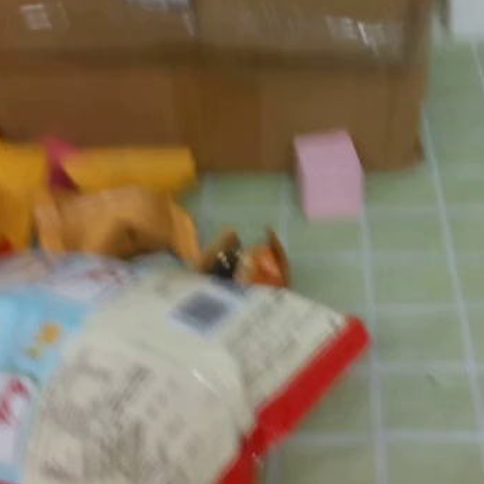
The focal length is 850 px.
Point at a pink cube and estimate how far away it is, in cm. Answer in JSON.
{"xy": [328, 175], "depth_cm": 51.3}
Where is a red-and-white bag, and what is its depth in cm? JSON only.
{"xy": [87, 380], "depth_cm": 35.4}
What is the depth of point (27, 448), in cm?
35.1
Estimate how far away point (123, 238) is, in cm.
49.0
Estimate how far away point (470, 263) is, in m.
0.496
